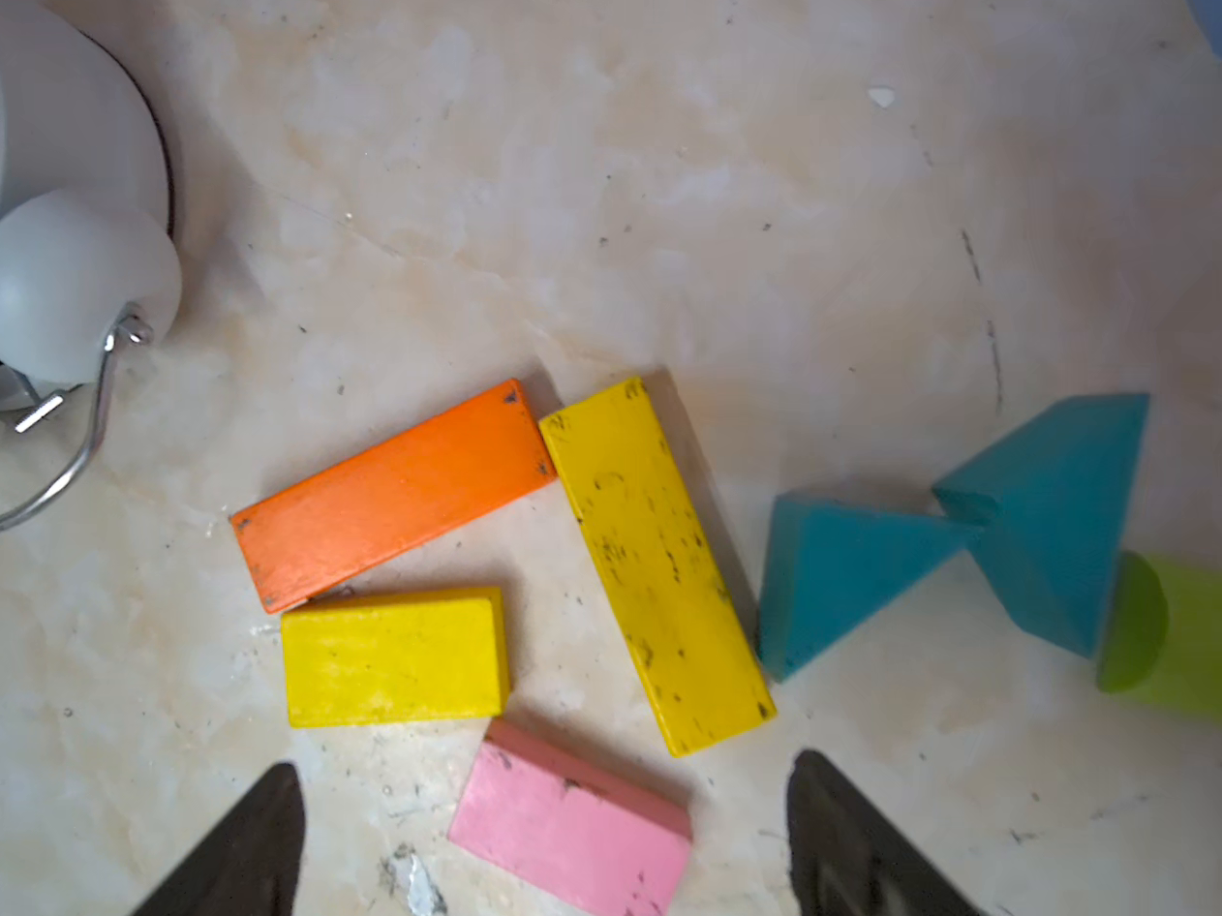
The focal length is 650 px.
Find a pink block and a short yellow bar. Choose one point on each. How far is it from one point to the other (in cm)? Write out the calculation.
Pink block: at (568, 826), depth ~ 17.2 cm
Short yellow bar: at (398, 656), depth ~ 17.7 cm
Offset across the image ~ 6.1 cm
Depth offset = 17.7 - 17.2 = 0.5 cm
Total distance = sqrt(offset across the image**2 + depth offset**2) = sqrt(6.1**2 + 0.5**2) = 6.1 cm
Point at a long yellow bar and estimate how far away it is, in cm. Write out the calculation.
Position in the image: (658, 565)
Edges: (604, 588), (710, 546)
Span in pixels = sqrt((710 - 604)**2 + (588 - 546)**2) = 114 px
Actual span ~ 2.9 cm
Depth = focal length * actual span / span in pixels = 650 * 2.9 / 114 = 16.5 cm
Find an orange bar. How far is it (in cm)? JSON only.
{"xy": [398, 497], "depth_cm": 18.0}
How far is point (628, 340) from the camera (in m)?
0.19
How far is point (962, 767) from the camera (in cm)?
17.6
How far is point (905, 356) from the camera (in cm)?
17.9
